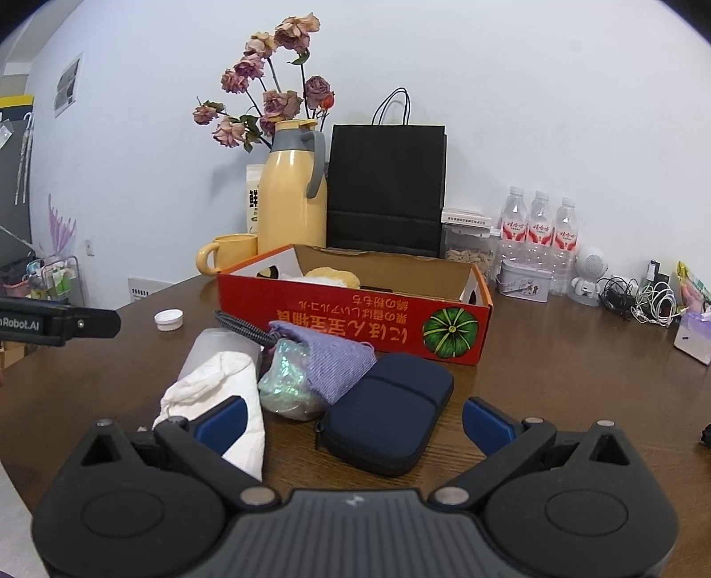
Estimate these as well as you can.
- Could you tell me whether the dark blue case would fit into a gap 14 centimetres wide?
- yes
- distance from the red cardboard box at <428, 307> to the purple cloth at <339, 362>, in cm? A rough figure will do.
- 13 centimetres
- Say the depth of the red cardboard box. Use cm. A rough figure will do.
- 33 centimetres
